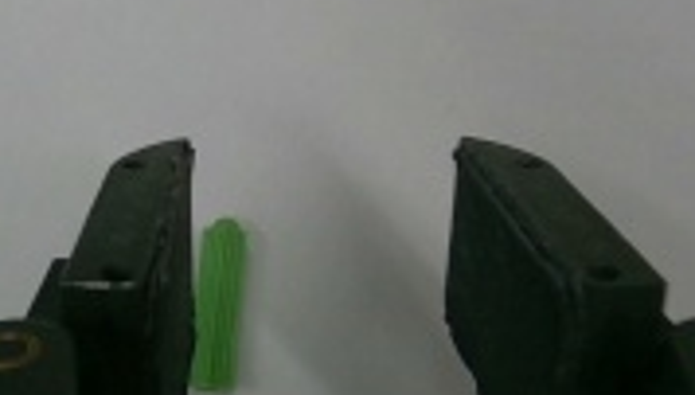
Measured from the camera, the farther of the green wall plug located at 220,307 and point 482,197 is the green wall plug located at 220,307.
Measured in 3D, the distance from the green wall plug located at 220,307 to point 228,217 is 15 millimeters.
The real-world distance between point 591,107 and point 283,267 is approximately 57 millimeters.
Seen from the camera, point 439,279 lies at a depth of 134 millimeters.
